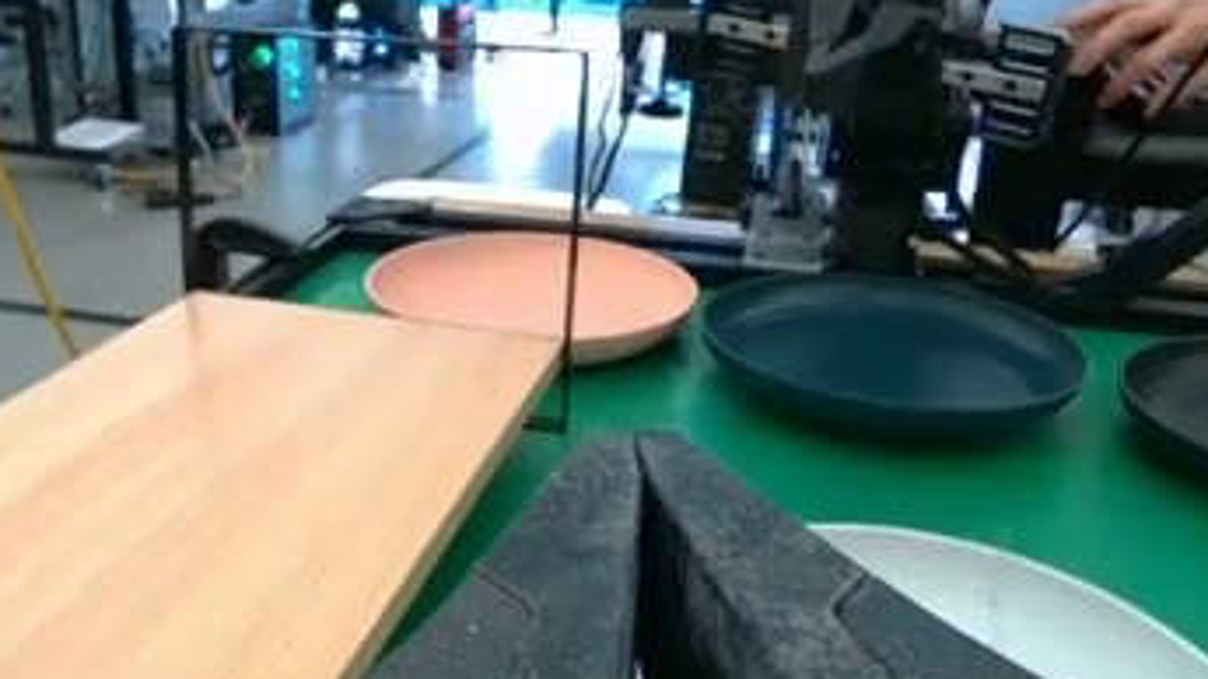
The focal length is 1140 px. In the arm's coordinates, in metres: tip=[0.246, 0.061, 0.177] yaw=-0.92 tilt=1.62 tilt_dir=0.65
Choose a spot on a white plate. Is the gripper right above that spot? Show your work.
White plate: pixel (1069, 635)
Where the gripper would land: below the image
Error right in the image ~ 0.175 m
Error up in the image ~ 0.235 m
Image right, in the arm's axes = (cos(yaw), sin(yaw)) = (cos(-0.92), sin(-0.92)) = (0.606, -0.796)
Image up, in the arm's axes = (-sin(yaw), cos(yaw)) = (0.796, 0.606)
Move = error right * image right + error up * image up = 0.175 * (0.606, -0.796) + 0.235 * (0.796, 0.606) = (0.293, 0.003) m
Target = tip + move = (0.246, 0.061) + (0.293, 0.003) = (0.539, 0.064) m
Distance to move = sqrt(0.293**2 + 0.003**2) = 0.293 m
Lined up (within 0.02 m)? 0.293 >= 0.02, so no
